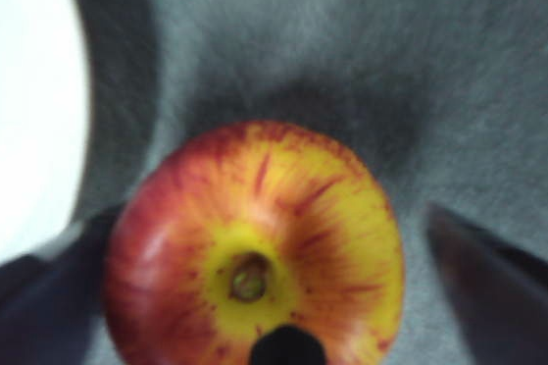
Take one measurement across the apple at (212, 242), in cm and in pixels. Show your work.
Physical size ≈ 6.4 cm
Opposite edges: (110, 242), (400, 242)
Size in the image = 400 − 110 = 290 px
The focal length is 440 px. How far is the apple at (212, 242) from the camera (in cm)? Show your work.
Distance from the camera = focal length × physical size ÷ size in the image = 440 × 6.4 ÷ 290 = 9.7 cm
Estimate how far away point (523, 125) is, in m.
0.15
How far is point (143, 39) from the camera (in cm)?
15.1
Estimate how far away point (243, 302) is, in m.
0.09
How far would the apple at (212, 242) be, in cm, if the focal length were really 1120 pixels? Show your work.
Distance from the camera = focal length × physical size ÷ size in the image = 1120 × 6.4 ÷ 290 = 24.7 cm
